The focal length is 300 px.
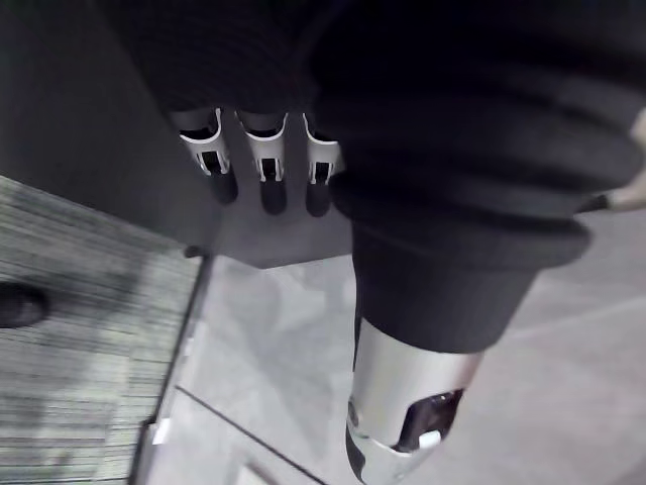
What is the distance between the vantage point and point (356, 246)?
0.074 m

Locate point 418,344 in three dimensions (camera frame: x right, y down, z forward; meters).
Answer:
(0.022, 0.023, 0.075)

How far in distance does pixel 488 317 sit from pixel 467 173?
34mm

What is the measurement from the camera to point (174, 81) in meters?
0.072

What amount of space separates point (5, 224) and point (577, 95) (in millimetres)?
705

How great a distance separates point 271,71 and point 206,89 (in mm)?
20

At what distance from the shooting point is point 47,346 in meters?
0.501

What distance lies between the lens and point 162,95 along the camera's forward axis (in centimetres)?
7.6

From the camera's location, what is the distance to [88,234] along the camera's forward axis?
55.4 cm

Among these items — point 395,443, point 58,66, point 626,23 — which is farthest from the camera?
point 58,66

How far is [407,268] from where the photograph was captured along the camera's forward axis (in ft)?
0.210

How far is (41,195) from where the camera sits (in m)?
0.515

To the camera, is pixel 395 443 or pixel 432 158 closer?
pixel 432 158

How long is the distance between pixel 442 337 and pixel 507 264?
0.024m

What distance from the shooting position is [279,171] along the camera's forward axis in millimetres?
146

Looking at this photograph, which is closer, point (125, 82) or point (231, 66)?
point (231, 66)

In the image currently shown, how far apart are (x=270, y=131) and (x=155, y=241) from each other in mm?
614

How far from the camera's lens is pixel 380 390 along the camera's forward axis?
9.1cm

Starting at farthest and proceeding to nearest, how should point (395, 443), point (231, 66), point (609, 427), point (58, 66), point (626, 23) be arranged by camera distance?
point (609, 427) > point (58, 66) > point (395, 443) > point (231, 66) > point (626, 23)

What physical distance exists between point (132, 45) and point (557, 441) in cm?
24.7

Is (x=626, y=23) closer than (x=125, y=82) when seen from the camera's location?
Yes

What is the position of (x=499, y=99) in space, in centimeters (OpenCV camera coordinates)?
(2.5, -2.3, 4.6)

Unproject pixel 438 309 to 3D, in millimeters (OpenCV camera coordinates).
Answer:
(24, 13, 67)
